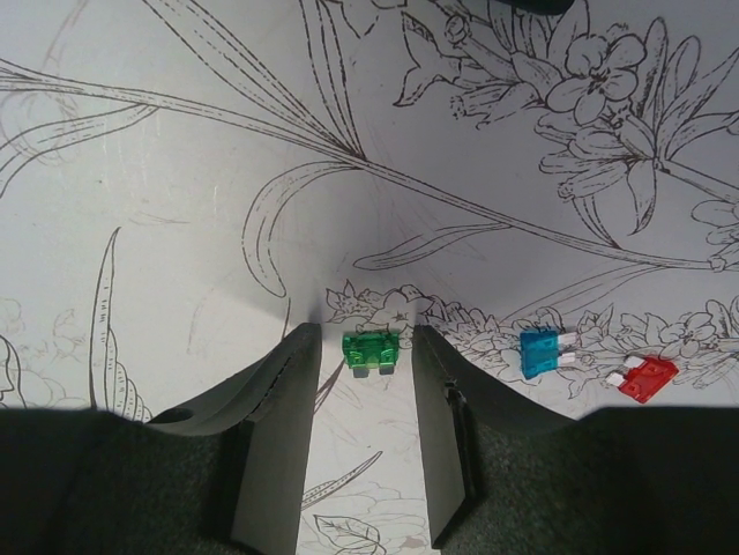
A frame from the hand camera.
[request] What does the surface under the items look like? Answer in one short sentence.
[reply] It is a whitish surface decorated with dark line drawings of flowers, stems and leaves.
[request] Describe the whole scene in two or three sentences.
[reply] Two dark gripper fingers reach in from the bottom of the view, with a small green blade fuse between their tips. A blue fuse and a red fuse lie to the right on a pale surface printed with dark line drawings of flowers and leaves. Part of a dark object shows at the top edge.
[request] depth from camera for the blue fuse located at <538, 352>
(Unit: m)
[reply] Roughly 0.156 metres.
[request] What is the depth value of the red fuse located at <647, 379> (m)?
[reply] Roughly 0.165 metres.
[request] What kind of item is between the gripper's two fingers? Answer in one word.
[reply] Fuse
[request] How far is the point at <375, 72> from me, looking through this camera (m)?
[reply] Roughly 0.108 metres.
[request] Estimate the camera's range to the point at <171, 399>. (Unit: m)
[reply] Roughly 0.169 metres.
